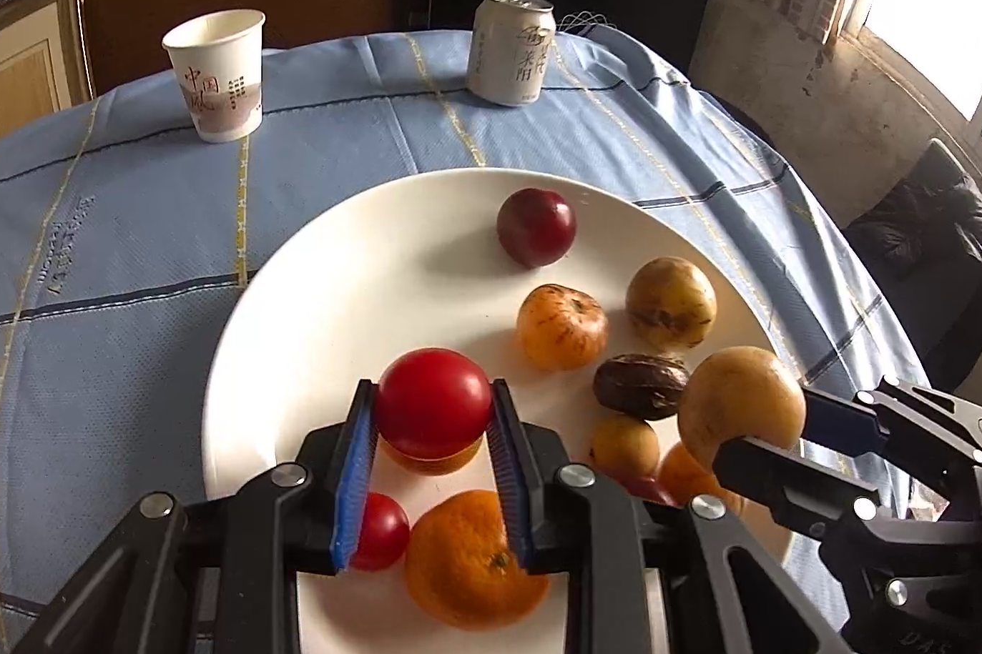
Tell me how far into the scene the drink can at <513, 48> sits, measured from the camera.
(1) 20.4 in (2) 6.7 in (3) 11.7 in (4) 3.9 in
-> 3
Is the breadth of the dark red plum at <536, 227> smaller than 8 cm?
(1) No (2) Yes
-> 2
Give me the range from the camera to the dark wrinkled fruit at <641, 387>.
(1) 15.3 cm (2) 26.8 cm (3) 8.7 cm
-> 1
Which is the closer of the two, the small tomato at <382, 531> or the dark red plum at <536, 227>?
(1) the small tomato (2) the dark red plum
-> 1
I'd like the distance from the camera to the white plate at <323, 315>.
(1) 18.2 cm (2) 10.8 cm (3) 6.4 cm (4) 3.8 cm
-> 1
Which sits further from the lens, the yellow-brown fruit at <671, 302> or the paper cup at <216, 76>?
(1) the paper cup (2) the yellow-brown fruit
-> 1
